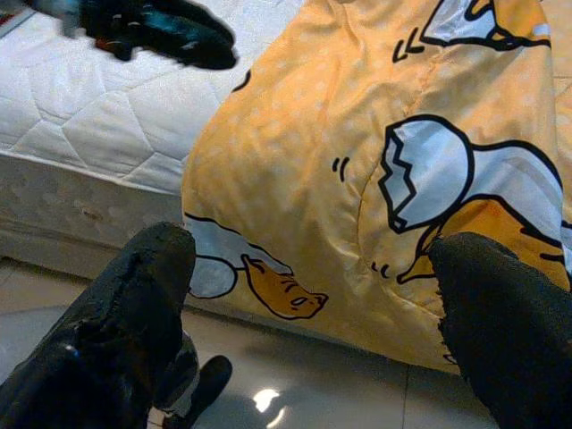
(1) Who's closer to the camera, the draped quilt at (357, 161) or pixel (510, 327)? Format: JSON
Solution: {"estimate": "pixel (510, 327)"}
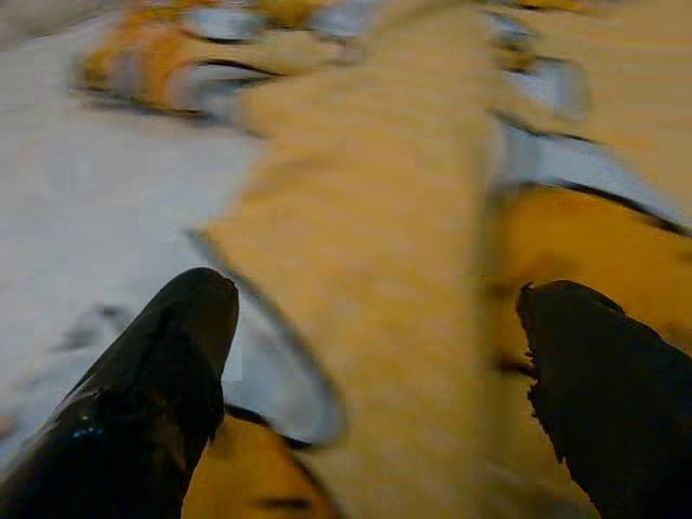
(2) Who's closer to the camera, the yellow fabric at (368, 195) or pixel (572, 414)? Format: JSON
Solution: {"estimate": "pixel (572, 414)"}
